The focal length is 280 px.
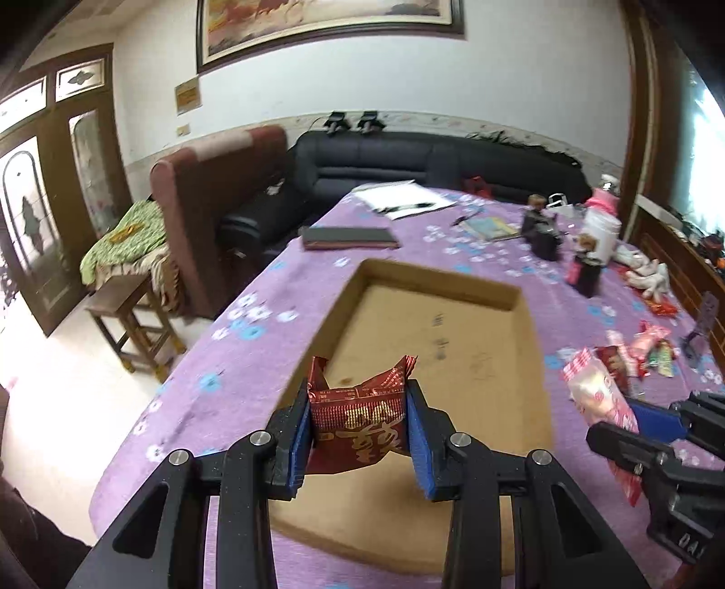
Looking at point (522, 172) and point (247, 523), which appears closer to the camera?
point (247, 523)

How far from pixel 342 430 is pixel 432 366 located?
18.0 cm

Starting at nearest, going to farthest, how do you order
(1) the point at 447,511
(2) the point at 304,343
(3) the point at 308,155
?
(1) the point at 447,511 < (2) the point at 304,343 < (3) the point at 308,155

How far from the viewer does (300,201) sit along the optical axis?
1.445m

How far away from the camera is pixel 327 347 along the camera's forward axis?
264 mm

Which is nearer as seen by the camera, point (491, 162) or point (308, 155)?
point (491, 162)

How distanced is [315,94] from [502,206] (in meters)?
1.510

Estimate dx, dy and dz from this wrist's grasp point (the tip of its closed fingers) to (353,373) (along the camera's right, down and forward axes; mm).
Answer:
(-5, 22, 124)

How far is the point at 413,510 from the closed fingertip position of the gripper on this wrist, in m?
0.115

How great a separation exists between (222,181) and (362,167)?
748 millimetres

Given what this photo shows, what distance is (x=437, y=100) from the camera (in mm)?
1244

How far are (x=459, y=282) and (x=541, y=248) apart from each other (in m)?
0.245

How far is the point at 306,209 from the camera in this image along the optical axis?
1.481 m

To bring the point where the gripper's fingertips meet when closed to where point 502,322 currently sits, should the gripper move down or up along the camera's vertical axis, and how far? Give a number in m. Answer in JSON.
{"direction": "up", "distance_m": 0.023}

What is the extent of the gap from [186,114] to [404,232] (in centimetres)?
237.4

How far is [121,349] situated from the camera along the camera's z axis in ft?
3.740

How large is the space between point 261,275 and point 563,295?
45.5 centimetres

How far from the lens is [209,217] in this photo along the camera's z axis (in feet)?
3.748

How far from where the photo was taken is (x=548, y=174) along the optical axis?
1.148 m

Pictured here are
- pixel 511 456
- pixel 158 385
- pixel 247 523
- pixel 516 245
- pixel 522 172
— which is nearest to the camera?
pixel 247 523

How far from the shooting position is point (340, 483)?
176 mm

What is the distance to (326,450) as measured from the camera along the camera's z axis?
0.098 m

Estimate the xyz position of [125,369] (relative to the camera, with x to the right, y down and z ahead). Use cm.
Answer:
(-132.0, 32.7, 114.5)

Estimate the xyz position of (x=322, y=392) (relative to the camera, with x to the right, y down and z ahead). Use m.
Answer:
(-0.014, 0.030, 0.101)

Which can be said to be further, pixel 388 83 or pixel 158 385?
pixel 388 83

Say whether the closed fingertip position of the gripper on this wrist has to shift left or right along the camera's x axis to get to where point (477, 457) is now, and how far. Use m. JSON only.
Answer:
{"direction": "right", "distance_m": 0.035}

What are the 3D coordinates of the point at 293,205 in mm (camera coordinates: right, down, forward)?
(-348, -570, 1389)
